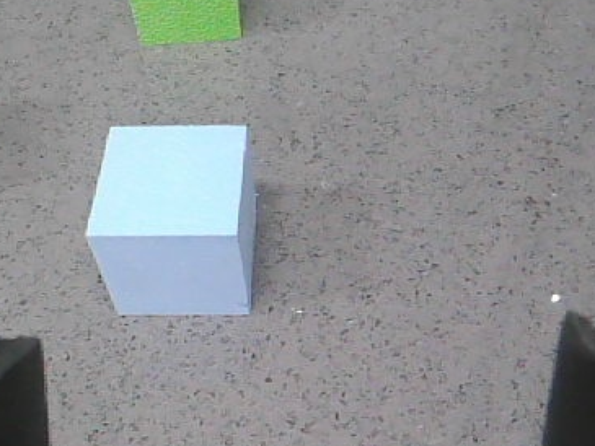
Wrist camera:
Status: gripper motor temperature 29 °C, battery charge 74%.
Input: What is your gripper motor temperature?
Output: 29 °C
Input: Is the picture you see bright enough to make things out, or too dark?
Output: It is bright enough to make things out clearly.
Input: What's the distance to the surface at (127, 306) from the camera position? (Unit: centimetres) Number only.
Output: 35.4
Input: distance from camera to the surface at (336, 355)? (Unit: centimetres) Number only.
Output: 34.4
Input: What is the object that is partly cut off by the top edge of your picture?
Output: A bright green block
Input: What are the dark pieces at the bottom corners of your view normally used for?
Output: They look like gripper fingers, which are normally used for grasping and holding objects.
